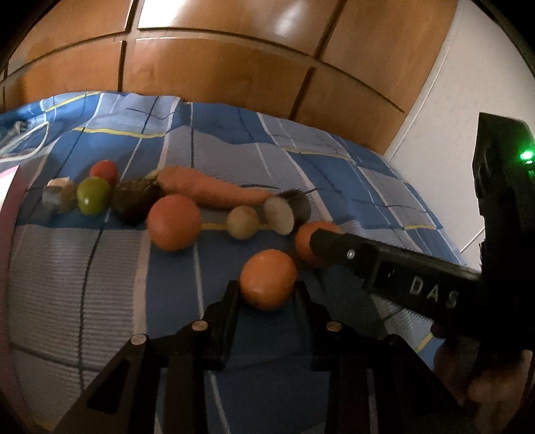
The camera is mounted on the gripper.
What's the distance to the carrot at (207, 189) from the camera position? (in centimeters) 17
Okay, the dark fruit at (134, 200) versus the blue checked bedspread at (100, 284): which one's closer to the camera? blue checked bedspread
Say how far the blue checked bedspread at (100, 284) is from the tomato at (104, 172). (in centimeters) 10
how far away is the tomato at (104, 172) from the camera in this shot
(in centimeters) 13
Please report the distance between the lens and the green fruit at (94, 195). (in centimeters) 12
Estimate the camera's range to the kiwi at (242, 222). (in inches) 6
